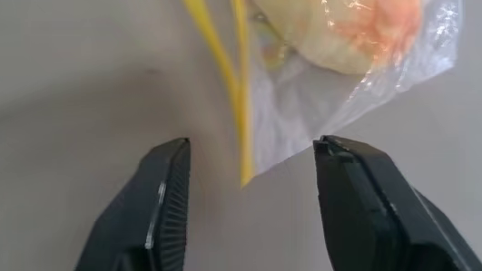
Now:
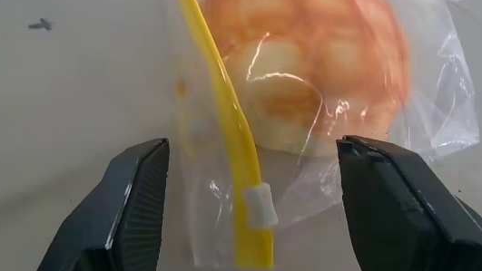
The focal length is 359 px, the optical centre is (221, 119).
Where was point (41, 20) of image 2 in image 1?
out of view
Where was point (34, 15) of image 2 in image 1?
out of view
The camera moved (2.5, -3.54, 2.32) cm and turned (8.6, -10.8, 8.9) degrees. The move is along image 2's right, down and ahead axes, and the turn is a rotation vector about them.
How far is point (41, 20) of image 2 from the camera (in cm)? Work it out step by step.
Same point in image 1: out of view, so can't triangulate
Depth ≈ 15.0 cm
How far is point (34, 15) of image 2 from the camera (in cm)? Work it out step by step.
Same point in image 1: out of view, so can't triangulate
Depth ≈ 15.1 cm
